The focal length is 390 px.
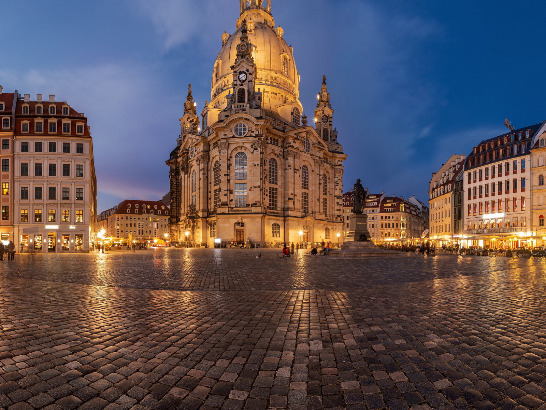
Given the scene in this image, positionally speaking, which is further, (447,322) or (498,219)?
(498,219)

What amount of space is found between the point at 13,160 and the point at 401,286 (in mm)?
51476

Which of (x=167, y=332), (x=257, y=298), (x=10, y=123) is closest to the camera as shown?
(x=167, y=332)

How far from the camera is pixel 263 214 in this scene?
6569 centimetres

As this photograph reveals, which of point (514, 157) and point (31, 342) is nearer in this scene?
point (31, 342)

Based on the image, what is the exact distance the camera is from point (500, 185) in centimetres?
6782

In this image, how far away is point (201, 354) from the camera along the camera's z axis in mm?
5110

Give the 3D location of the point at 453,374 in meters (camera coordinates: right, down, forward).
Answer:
(2.00, 1.88, 4.56)

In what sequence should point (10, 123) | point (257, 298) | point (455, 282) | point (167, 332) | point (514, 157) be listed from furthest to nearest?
point (514, 157) → point (10, 123) → point (455, 282) → point (257, 298) → point (167, 332)

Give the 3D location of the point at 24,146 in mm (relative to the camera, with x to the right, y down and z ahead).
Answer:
(-31760, -7496, 47932)

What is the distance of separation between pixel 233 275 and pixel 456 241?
69304 mm

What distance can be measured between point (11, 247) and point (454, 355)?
30.5 meters

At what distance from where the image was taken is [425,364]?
4870 millimetres

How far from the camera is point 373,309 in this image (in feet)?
27.9

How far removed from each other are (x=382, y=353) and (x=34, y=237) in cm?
5283

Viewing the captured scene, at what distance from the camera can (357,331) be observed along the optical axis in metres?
6.50

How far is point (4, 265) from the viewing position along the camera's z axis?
2183cm

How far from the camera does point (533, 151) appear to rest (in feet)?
204

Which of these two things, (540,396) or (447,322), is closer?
(540,396)

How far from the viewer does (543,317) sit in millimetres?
7932

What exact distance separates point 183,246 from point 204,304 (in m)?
65.9

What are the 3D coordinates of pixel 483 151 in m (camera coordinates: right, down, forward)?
(38.27, -9.83, 73.05)

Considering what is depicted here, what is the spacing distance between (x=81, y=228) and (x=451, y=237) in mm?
46240
